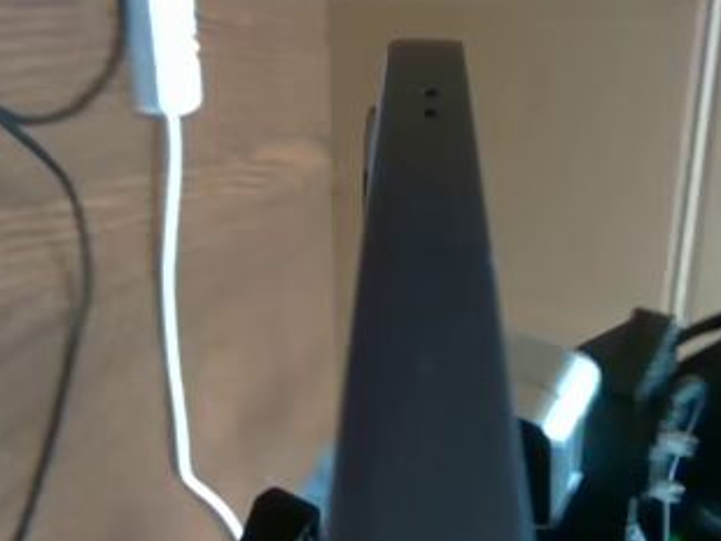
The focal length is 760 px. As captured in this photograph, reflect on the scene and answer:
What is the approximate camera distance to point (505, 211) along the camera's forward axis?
944 millimetres

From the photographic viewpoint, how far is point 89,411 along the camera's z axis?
1.708ft

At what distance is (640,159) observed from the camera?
0.887 m

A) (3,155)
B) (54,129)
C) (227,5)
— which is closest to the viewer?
(3,155)

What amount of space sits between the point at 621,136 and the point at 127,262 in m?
0.596

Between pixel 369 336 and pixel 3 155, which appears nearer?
pixel 369 336

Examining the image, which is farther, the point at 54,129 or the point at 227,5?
the point at 227,5

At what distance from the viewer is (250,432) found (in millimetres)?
782

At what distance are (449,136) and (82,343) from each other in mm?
456

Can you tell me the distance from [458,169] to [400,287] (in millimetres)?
24

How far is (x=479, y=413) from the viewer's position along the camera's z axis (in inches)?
2.59

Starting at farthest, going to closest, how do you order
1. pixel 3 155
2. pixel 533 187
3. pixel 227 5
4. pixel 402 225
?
1. pixel 533 187
2. pixel 227 5
3. pixel 3 155
4. pixel 402 225

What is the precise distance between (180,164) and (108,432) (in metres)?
0.221

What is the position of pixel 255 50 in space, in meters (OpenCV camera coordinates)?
(-0.101, -0.212, 0.747)

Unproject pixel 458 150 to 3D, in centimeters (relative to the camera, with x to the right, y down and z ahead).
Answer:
(1.3, -1.6, 10.1)

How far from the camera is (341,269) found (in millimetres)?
1025

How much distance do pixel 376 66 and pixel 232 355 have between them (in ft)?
1.371

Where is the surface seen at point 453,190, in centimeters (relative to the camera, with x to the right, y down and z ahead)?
(1.1, -1.0, 9.3)

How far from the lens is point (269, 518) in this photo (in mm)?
211

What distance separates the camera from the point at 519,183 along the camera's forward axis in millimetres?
931

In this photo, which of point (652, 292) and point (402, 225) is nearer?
point (402, 225)

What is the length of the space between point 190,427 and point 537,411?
1.789 ft

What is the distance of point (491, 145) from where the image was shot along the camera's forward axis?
93.0 centimetres
